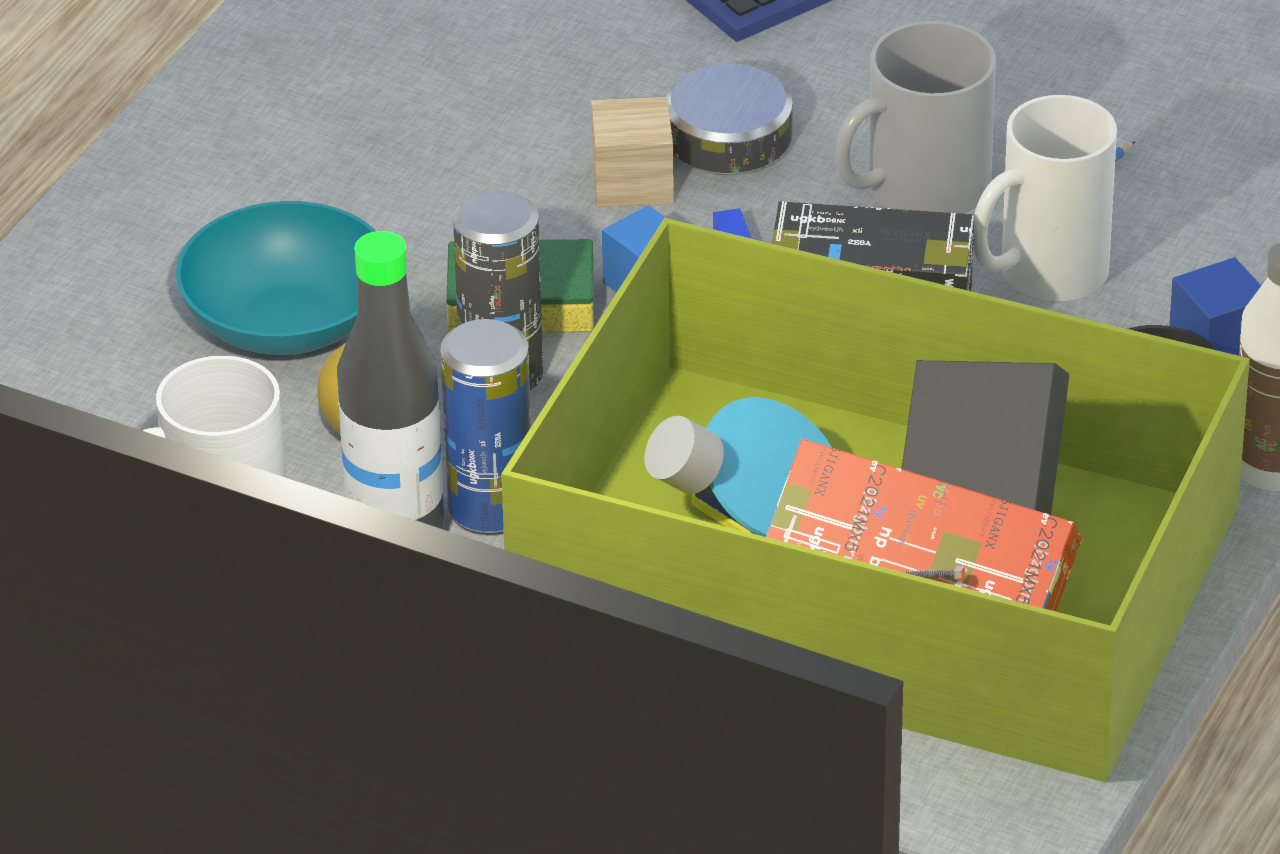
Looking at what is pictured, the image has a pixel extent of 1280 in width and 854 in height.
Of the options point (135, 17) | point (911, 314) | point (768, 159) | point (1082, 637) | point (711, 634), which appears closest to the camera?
point (711, 634)

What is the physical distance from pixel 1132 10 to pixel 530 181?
45.1cm

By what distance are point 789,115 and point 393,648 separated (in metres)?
0.92

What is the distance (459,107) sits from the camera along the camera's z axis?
3707 millimetres

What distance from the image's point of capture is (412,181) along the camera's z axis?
11.963 feet

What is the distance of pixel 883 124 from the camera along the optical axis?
3.58 meters

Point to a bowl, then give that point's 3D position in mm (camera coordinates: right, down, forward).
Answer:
(274, 276), at (-237, -98, 3564)

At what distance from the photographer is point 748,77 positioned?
3.67 m

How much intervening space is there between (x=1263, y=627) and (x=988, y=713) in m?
1.05

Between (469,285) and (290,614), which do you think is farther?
(469,285)

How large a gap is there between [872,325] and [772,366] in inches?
3.34

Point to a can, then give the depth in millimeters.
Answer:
(729,119), 3636 millimeters

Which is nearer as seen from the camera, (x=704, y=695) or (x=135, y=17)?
(x=704, y=695)

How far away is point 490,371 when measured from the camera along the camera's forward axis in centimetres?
329.2

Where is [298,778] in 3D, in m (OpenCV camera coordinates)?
(-0.181, 0.186, 2.910)

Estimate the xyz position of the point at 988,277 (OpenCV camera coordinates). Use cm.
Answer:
(22.6, -9.7, 356.2)

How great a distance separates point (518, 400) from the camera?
331.6 centimetres

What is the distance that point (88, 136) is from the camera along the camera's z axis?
4708 mm

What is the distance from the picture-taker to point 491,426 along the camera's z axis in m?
3.32
